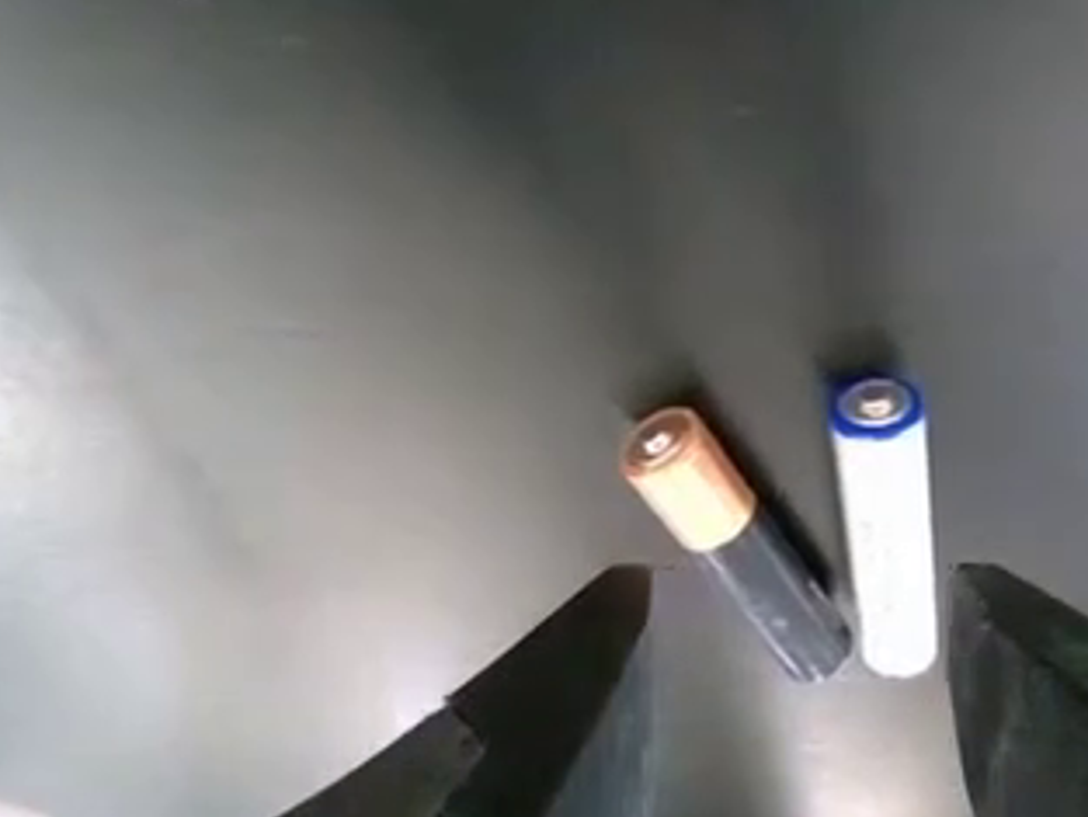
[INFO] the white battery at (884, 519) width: 1.0 centimetres
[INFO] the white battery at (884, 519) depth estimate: 12.8 centimetres
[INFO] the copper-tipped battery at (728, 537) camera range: 12.8 centimetres
